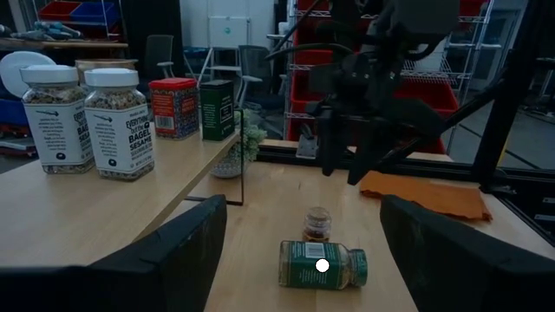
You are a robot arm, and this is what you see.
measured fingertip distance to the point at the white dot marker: 25.2 centimeters
